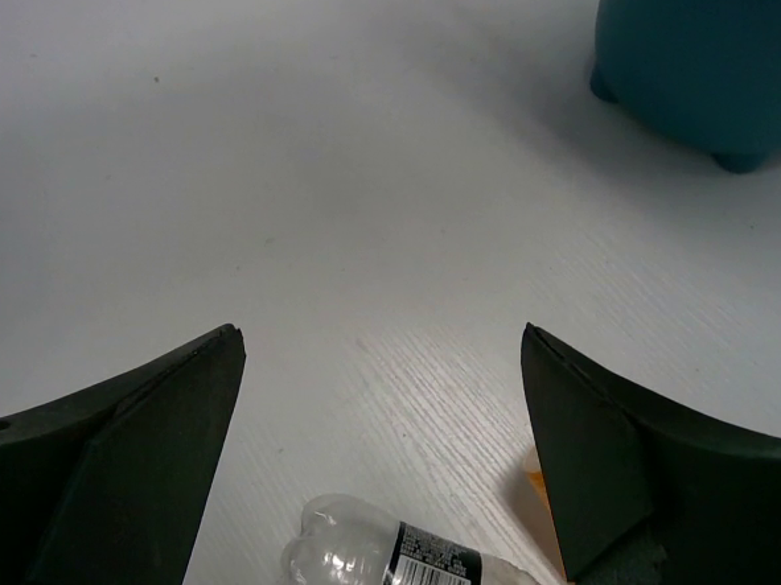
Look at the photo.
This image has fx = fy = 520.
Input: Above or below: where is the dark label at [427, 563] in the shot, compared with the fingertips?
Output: Below.
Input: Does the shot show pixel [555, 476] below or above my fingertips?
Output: Below.
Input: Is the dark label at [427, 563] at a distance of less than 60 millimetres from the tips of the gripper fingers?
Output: No.
